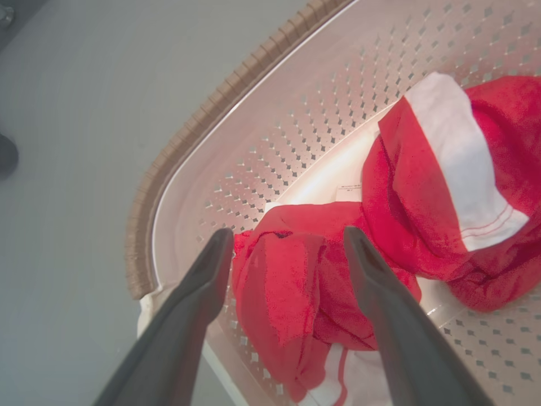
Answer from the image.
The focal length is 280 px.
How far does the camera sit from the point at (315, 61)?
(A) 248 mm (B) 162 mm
B
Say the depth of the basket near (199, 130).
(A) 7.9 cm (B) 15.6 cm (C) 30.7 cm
B
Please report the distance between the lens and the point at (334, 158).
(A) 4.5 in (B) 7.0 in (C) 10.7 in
C
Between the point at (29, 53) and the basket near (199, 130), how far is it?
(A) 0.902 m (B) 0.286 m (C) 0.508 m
C
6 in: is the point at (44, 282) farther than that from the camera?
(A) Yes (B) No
A
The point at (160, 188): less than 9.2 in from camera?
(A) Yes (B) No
A
